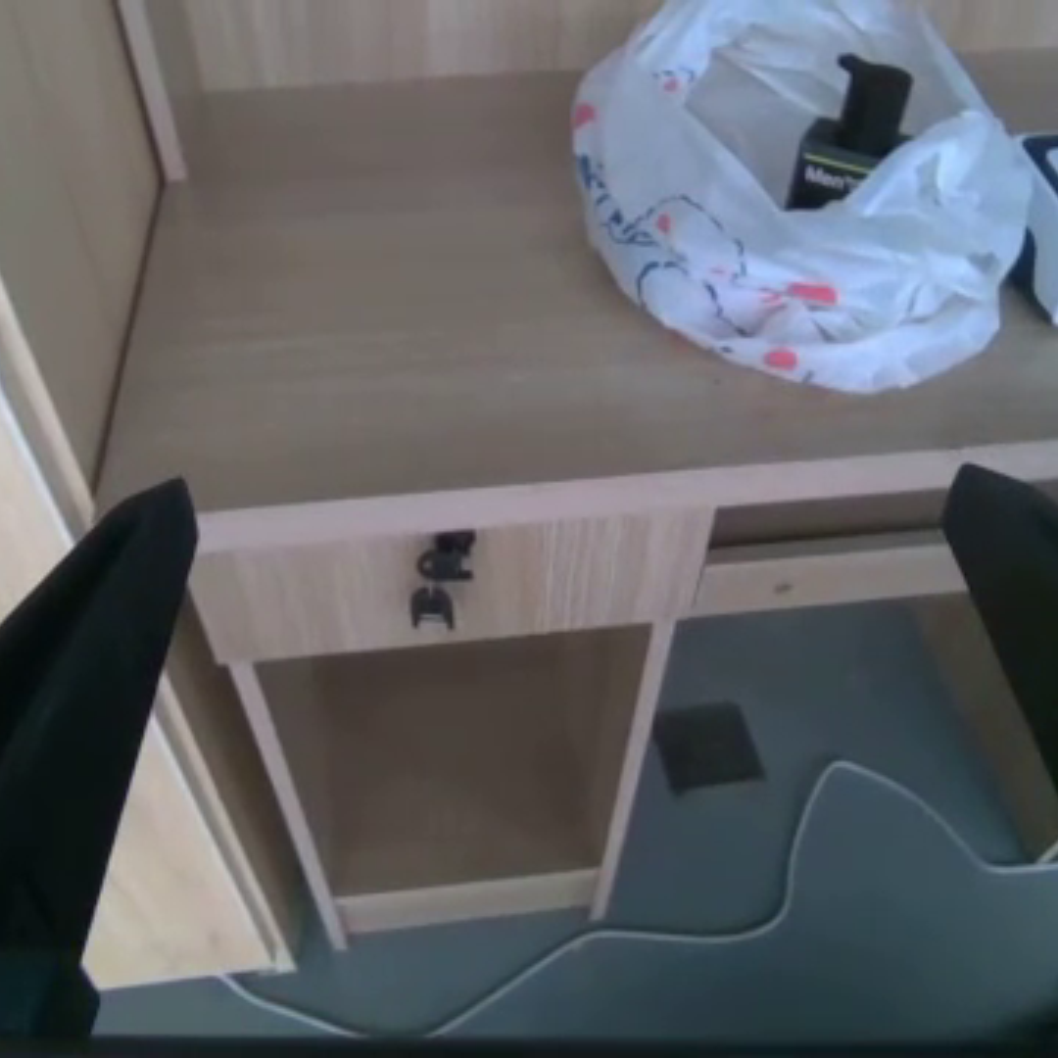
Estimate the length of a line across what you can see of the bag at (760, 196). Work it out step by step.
Actual size ≈ 24.1 cm
Opposite edges: (583, 196), (1030, 196)
Size in the image = 1030 − 583 = 447 px
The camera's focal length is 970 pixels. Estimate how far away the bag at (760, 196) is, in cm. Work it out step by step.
Depth = focal length × actual size ÷ size in the image = 970 × 24.1 ÷ 447 = 52.3 cm
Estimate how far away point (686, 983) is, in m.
1.009
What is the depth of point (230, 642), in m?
0.567
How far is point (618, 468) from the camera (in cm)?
48.6
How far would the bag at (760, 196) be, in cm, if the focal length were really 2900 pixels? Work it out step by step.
Depth = focal length × actual size ÷ size in the image = 2900 × 24.1 ÷ 447 = 156.4 cm
